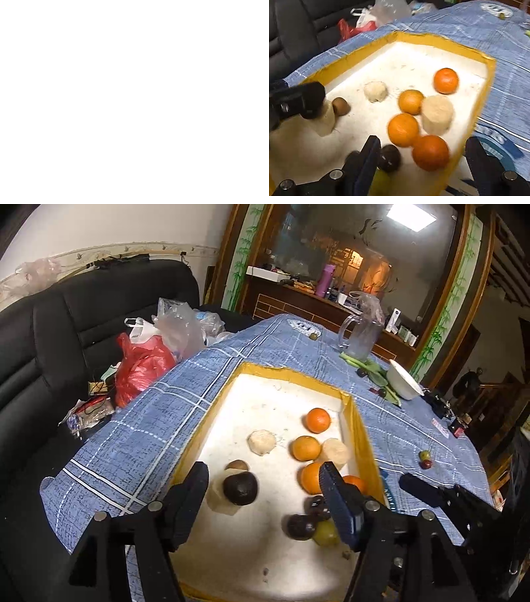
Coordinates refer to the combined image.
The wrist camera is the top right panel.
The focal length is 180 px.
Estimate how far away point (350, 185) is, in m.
0.067
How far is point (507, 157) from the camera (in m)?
0.177
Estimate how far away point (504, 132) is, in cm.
20.2
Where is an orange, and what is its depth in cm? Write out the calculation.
Pixel: (431, 153)
Opposite edges: (412, 156), (449, 150)
Span in the image = √((449 − 412)² + (156 − 150)²) = 37 px
Physical span ≈ 3.3 cm
Distance from the camera = focal length × physical span / span in the image = 180 × 3.3 / 37 = 16.1 cm
